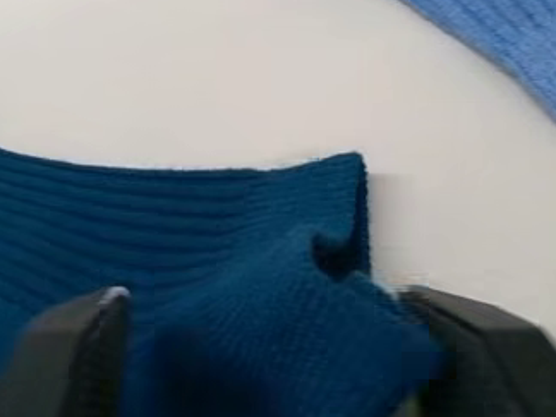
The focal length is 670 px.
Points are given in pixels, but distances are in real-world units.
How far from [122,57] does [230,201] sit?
0.064m

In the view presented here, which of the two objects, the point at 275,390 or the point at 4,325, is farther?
the point at 4,325

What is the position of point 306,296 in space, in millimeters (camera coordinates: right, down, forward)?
(4, 11, 88)

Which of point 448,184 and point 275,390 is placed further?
point 448,184

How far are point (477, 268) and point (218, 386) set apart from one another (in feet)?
0.157

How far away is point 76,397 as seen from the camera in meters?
0.066

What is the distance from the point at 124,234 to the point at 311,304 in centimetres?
4.6

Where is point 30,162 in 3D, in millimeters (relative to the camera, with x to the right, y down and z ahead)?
(-50, -9, 133)

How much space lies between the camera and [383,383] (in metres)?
0.078

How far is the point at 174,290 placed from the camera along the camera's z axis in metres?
0.111

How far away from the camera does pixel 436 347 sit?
80 mm

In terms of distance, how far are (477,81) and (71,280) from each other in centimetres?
8.6

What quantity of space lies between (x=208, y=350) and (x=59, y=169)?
0.058 metres

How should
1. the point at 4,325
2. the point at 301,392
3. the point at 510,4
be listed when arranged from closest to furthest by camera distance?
the point at 301,392, the point at 4,325, the point at 510,4

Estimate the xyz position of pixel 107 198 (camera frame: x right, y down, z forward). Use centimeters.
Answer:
(-3.2, -0.2, 12.3)

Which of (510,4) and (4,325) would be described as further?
(510,4)

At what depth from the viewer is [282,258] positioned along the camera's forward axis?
0.094 m

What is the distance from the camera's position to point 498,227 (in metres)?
0.116

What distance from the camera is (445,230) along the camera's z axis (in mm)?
117

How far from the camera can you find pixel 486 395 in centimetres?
7.3

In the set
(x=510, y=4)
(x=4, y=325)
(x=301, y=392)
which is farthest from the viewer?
(x=510, y=4)

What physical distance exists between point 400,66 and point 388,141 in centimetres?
2.0

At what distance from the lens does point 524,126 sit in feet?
0.415
